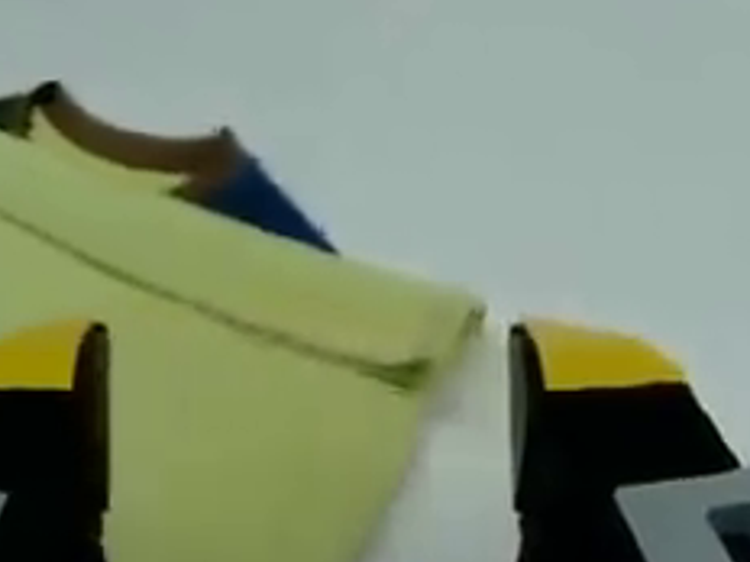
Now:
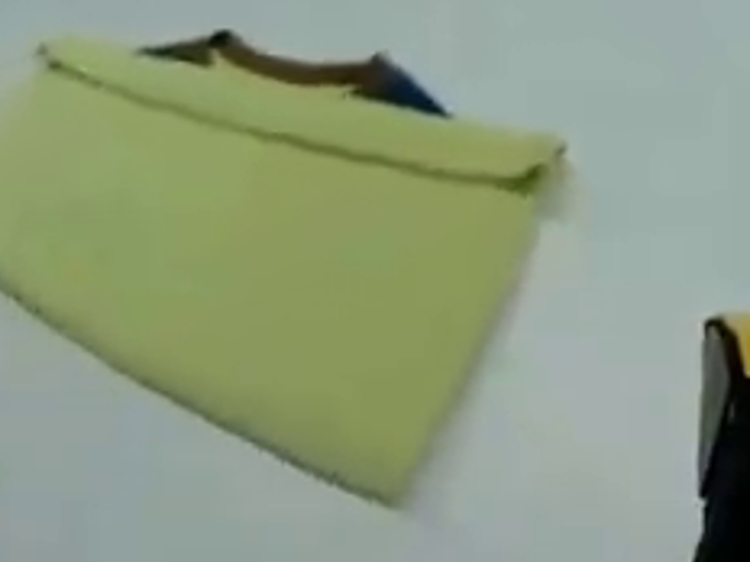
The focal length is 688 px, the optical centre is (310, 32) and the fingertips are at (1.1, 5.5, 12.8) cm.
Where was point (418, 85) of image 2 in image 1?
[270, 179]
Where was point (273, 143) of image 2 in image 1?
[73, 260]
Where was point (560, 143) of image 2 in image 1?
[473, 307]
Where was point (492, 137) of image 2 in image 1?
[363, 289]
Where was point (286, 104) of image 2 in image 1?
[92, 204]
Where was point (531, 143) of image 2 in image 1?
[424, 308]
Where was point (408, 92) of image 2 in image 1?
[256, 188]
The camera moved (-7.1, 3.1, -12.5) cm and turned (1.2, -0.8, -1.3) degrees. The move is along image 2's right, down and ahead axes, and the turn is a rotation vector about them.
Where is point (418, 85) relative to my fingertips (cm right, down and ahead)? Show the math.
In image 1: (270, 179)
Lens distortion: small
Corrected for the turn = (270, 179) rotated by (-1.2, 0.8, 1.3) degrees = (276, 193)
Disparity in x = 276 − 418 = -142 px
Pixels from centre = 276 − 310 = -34 px
Depth = (focal length × move right − pixels from centre × move ahead) ÷ disparity = (688 × (-7.1) − (-34) × (-12.5)) ÷ (-142) = (-4884.8 − 425) ÷ (-142) = -5309.8 ÷ (-142) = 37.4 cm
Right of the camera = (x − centre x) × depth ÷ focal length = (418 − 310) × 37.4 ÷ 688 = 5.9 cm
Down from the camera = (y − centre y) × depth ÷ focal length = (85 − 32) × 37.4 ÷ 688 = 2.9 cm
From the fingertips = (right, down, depth) − fingertips = (5.9, 2.9, 37.4) − (1.1, 5.5, 12.8) = (4.8, -2.6, 24.6) cm
Between the fingers? no
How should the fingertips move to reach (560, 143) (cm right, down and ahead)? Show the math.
In image 1: (473, 307)
Lens distortion: large, but it has little effect on this depth
Corrected for the turn = (473, 307) rotated by (-1.2, 0.8, 1.3) degrees = (478, 329)
Disparity in y = 329 − 143 = 186 px
Pixels from centre = 329 − 32 = 297 px
Depth = (focal length × move down − pixels from centre × move ahead) ÷ disparity = (688 × 3.1 − 297 × (-12.5)) ÷ 186 = (2132.8 − (-3712.5)) ÷ 186 = 5845.3 ÷ 186 = 31.4 cm
Right of the camera ≈ 12.1 cm
Down from the camera ≈ 5.4 cm
From the fingertips = (right, down, depth) − fingertips = (12.1, 5.4, 31.4) − (1.1, 5.5, 12.8) = (11.0, -0.1, 18.6) cm
Between the fingers? no
